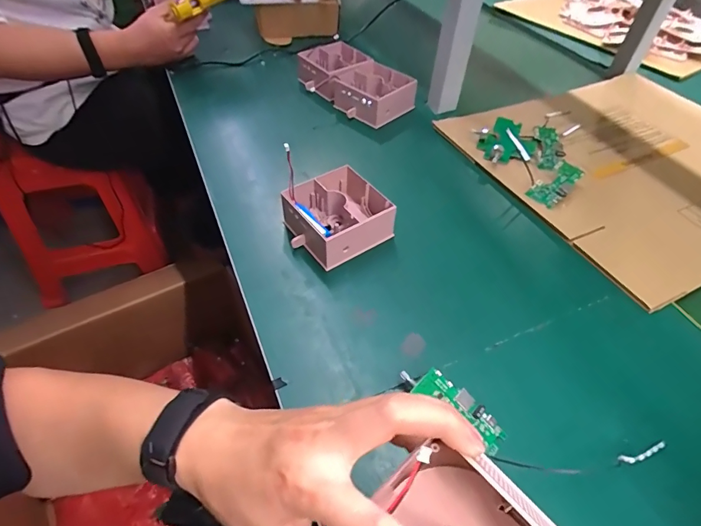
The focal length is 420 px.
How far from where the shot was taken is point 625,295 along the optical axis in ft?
1.534

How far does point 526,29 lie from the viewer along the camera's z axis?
1037 mm

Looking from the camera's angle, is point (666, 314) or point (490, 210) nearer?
point (666, 314)

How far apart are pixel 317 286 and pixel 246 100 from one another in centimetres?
47.6

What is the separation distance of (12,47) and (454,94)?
2.474 ft

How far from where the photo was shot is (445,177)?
0.610 m

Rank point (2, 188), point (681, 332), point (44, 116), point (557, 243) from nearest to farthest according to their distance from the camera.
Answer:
point (681, 332) → point (557, 243) → point (44, 116) → point (2, 188)

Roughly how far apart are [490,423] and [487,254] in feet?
0.676

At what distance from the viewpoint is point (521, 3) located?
105.4 cm

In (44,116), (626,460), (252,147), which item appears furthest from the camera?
(44,116)

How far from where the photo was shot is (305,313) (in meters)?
0.445

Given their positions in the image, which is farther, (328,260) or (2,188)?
(2,188)

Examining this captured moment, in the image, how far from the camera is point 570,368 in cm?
41.2

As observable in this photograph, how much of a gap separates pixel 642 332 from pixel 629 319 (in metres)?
0.017

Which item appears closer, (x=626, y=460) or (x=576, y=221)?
(x=626, y=460)

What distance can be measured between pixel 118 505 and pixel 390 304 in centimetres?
77.7

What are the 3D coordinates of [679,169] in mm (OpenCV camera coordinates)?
(500, -142, 636)

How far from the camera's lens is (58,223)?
116.9 centimetres

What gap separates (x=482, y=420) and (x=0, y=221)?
1.584 meters

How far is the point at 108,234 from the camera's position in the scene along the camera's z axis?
4.061 ft

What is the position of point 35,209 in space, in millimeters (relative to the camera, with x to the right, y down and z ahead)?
(-834, -143, 1110)

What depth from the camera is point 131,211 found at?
44.89 inches

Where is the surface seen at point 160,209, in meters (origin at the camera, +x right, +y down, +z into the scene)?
(-0.683, -0.194, 1.508)
